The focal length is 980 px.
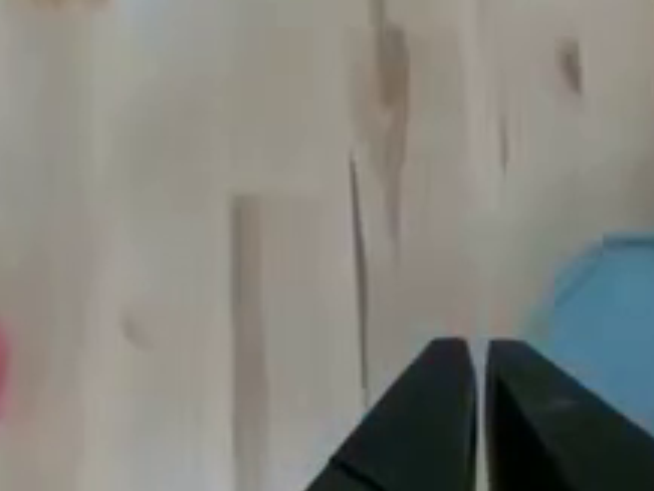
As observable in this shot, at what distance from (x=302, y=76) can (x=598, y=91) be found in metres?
0.108

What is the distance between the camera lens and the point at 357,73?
1.195 ft

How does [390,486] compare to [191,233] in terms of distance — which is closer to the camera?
[390,486]

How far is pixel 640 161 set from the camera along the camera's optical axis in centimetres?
34.7

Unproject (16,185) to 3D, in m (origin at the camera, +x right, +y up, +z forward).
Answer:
(-0.109, 0.021, 0.360)

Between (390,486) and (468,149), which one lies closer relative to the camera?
(390,486)

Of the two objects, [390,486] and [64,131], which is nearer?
[390,486]

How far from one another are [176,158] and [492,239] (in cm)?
11.6

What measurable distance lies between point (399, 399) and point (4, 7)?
334 mm

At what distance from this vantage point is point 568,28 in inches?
14.34

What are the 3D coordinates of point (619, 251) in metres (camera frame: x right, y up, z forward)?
(0.086, -0.002, 0.285)

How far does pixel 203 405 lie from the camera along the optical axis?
333mm

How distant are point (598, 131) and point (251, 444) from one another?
0.164m

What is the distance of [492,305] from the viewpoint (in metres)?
0.336

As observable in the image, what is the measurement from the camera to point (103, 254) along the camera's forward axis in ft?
1.151

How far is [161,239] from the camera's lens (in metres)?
0.351

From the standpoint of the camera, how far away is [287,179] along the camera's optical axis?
0.354m

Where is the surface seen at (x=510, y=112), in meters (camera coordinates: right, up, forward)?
(0.067, 0.048, 0.356)

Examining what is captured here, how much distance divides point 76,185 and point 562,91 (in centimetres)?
17.8

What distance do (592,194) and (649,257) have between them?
6.4 centimetres

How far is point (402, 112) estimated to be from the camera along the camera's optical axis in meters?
0.359
